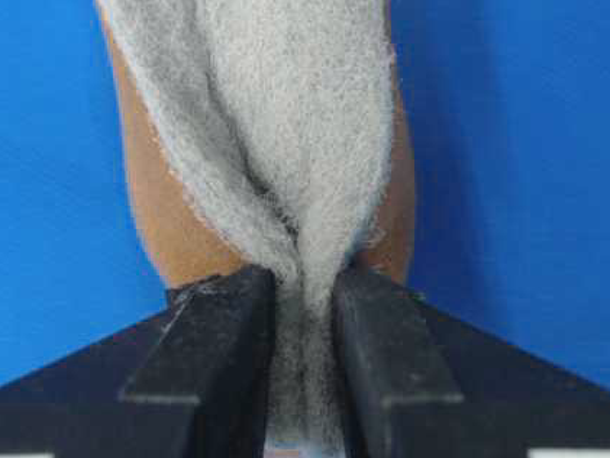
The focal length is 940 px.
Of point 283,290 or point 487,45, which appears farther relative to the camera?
point 487,45

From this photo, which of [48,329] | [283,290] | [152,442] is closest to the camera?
[152,442]

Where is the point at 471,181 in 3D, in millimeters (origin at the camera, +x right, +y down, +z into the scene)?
(35, -10, 199)

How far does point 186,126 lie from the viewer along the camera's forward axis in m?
0.155

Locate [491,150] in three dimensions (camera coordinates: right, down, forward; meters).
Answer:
(0.040, -0.017, 0.200)

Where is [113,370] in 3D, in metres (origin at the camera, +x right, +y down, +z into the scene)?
(-0.019, 0.014, 0.095)

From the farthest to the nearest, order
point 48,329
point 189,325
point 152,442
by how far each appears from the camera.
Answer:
point 48,329 → point 189,325 → point 152,442

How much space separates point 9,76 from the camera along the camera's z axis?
0.658ft

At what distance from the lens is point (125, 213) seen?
0.196 meters

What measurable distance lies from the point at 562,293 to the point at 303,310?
0.226 feet

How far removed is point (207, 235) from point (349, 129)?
30 mm

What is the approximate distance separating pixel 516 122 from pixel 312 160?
63mm

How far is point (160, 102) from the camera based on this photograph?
15.6 centimetres

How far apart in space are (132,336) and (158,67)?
63 mm

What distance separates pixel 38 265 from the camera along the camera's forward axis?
195mm

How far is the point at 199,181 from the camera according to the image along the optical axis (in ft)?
0.506

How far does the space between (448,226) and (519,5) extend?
5.1 cm

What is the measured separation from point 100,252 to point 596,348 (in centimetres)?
10.4

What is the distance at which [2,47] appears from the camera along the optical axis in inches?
7.94

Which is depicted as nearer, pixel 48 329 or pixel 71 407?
pixel 71 407

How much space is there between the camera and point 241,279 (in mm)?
139

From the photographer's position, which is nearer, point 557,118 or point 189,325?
point 189,325

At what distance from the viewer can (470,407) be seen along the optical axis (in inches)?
3.27
